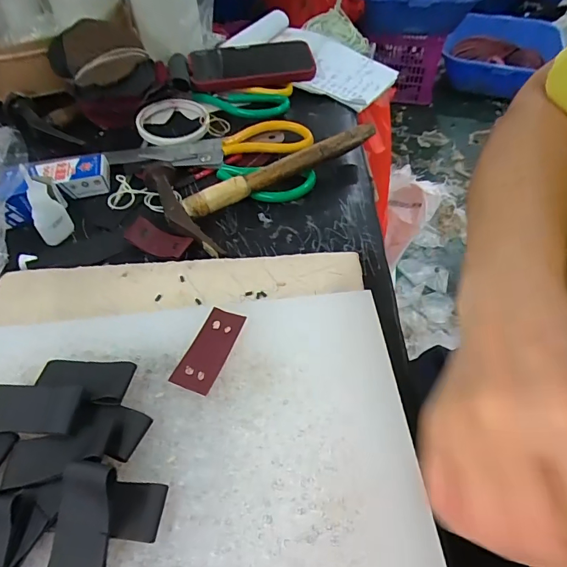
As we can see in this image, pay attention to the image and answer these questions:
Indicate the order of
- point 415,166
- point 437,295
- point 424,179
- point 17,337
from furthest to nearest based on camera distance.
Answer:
point 415,166 → point 437,295 → point 424,179 → point 17,337

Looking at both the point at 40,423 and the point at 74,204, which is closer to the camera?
the point at 40,423

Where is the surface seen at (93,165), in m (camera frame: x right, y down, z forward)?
(-0.198, -0.124, 0.440)

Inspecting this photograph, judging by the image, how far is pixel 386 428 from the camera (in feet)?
0.789

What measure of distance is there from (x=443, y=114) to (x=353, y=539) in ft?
7.762

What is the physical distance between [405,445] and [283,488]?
71mm

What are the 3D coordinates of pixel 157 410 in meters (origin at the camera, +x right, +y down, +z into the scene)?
(-0.076, 0.077, 0.255)

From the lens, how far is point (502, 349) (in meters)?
0.186

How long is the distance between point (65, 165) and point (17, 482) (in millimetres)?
332

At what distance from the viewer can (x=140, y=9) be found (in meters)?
0.574

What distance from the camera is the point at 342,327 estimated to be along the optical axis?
0.936 feet

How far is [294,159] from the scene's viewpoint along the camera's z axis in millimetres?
434

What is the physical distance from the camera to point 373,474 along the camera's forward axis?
227 millimetres

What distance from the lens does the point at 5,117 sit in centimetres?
53.8

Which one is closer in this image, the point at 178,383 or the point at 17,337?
the point at 178,383

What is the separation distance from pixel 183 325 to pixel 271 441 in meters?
0.100

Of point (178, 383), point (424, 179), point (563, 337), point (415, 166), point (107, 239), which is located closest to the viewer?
point (563, 337)

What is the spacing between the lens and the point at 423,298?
1262 millimetres

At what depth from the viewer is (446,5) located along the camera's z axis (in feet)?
6.133

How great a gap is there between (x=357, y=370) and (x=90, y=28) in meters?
0.517

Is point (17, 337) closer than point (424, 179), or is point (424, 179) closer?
point (17, 337)

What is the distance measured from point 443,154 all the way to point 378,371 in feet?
5.918

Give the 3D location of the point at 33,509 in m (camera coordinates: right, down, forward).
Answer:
(-0.128, 0.116, 0.217)
